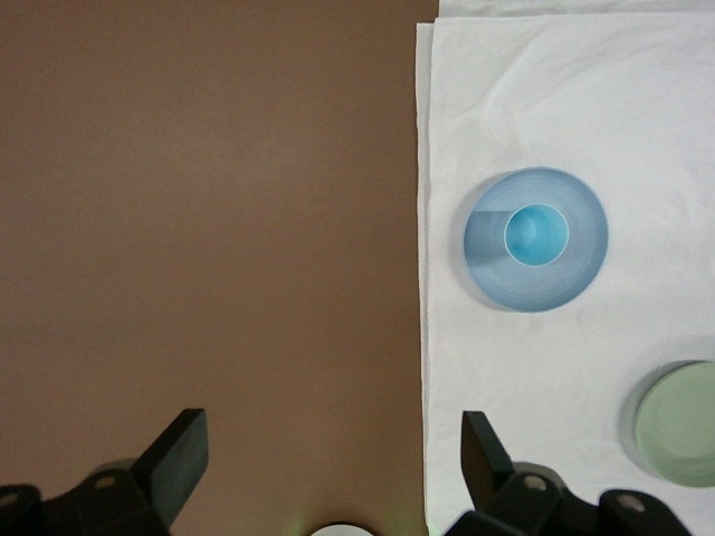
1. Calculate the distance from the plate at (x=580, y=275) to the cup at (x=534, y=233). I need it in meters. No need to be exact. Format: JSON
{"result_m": 0.09}
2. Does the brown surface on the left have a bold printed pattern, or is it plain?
The brown surface is plain, with no bold printed pattern.
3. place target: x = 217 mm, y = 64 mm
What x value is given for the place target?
The place target's x value is 217 mm.
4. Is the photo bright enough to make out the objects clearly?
Yes, the lighting is bright enough to see the objects clearly.
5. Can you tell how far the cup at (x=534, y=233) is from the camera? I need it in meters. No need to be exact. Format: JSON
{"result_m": 0.60}
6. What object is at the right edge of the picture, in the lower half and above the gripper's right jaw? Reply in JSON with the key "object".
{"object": "green plate"}
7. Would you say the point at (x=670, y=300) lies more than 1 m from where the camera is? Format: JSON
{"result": false}
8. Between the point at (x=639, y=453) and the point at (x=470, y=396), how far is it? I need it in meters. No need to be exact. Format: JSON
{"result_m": 0.28}
